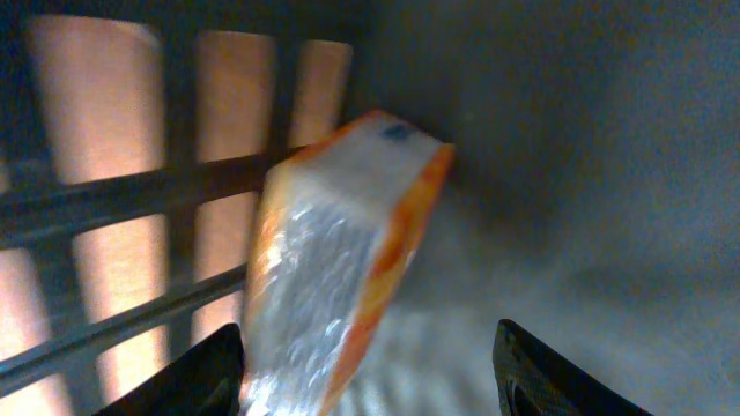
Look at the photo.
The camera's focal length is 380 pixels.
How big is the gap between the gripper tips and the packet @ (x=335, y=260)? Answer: approx 3.4 cm
